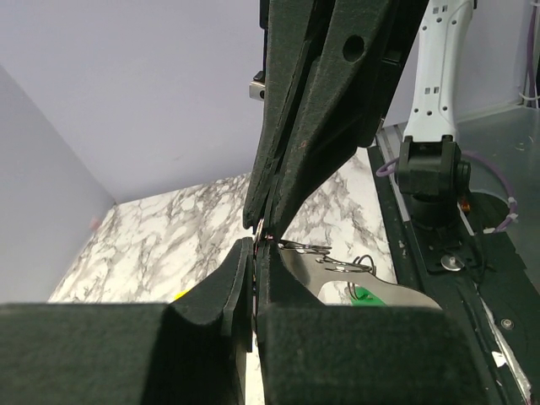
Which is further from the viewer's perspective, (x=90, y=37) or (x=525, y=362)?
(x=90, y=37)

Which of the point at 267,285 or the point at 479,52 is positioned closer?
the point at 267,285

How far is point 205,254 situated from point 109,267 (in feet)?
0.792

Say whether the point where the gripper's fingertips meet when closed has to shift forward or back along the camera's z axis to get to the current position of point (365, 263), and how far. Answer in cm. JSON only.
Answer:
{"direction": "forward", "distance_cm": 35.3}

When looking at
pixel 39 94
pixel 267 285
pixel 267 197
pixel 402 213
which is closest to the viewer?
pixel 267 285

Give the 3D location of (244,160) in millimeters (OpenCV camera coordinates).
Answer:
(-72, -115, 831)

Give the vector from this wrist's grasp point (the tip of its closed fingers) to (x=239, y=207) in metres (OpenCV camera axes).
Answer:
(-0.066, -0.018, 0.572)

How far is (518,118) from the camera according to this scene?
623mm

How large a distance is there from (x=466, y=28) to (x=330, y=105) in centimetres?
40.3

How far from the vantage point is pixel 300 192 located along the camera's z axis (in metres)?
0.147

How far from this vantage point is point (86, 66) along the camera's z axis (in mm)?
704

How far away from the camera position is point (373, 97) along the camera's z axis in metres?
0.159

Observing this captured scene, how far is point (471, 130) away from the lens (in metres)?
0.649

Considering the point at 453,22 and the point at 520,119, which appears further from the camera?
the point at 520,119

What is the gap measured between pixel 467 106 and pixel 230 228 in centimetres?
55.6

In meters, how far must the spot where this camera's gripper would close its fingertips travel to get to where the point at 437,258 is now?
0.394

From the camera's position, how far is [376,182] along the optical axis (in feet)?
2.069

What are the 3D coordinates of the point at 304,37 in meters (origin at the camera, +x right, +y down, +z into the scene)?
(0.012, -0.065, 0.126)

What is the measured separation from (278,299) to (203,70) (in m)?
0.700

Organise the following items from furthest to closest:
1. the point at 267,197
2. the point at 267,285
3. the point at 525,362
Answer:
the point at 525,362 → the point at 267,197 → the point at 267,285

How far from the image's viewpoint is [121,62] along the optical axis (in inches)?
27.32

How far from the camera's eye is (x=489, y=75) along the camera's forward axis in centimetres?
64.1

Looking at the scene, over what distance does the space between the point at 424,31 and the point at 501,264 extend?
317 mm

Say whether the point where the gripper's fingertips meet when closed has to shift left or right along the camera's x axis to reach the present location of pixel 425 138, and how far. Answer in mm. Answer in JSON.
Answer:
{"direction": "right", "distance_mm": 202}

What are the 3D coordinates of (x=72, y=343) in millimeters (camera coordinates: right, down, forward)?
(-19, 13, 32)

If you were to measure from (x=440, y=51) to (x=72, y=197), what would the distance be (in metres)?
0.841

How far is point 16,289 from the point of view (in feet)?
2.149
